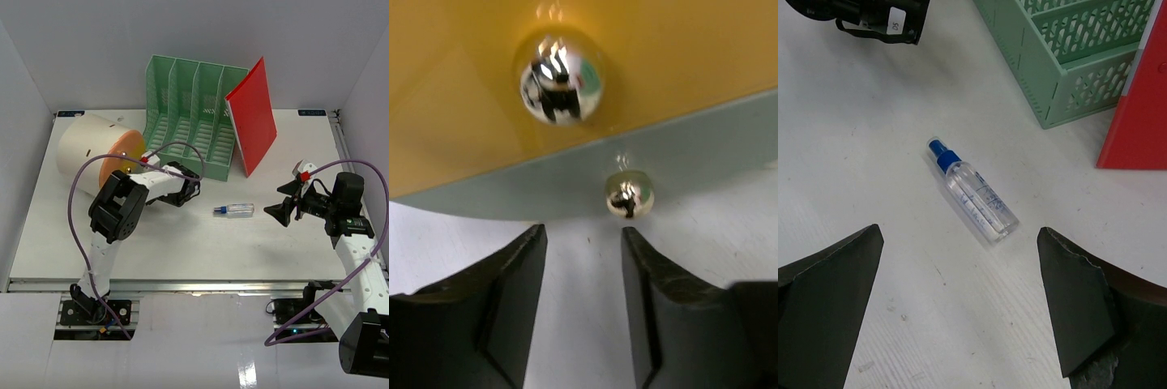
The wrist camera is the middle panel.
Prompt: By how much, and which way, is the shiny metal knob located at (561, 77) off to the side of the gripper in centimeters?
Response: 0.3 centimeters to the left

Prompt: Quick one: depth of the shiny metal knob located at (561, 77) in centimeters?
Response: around 7.9 centimeters

